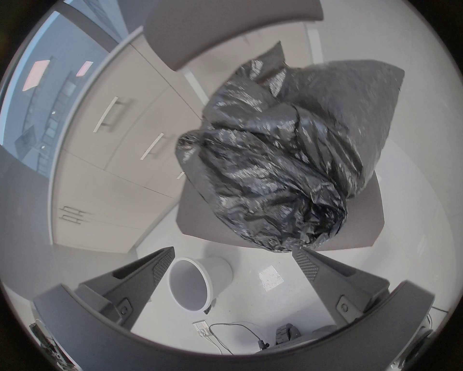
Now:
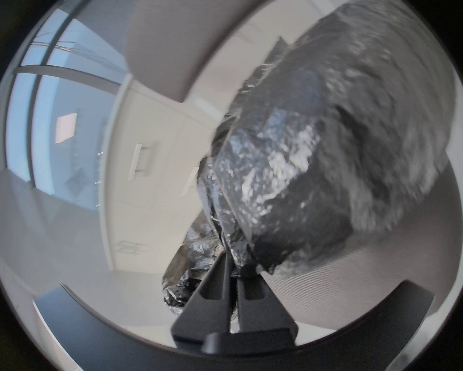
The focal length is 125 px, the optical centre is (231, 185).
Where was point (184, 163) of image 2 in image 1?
[151, 127]
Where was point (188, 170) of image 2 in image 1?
[153, 135]
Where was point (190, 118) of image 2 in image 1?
[171, 88]
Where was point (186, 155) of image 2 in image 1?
[155, 121]
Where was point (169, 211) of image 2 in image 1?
[122, 176]
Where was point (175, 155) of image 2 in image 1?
[145, 118]
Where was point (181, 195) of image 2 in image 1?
[139, 160]
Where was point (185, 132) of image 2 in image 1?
[162, 99]
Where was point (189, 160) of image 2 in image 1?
[157, 126]
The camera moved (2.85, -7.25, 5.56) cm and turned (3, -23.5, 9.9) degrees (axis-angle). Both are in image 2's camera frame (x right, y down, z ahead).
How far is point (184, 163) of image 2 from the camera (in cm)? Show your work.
Match in image 1: (151, 127)
Lens distortion: too large to triangulate
Depth by eye ≈ 45.4 cm
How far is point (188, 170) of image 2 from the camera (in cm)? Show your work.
Match in image 1: (153, 135)
Lens distortion: too large to triangulate
Depth by eye ≈ 47.7 cm
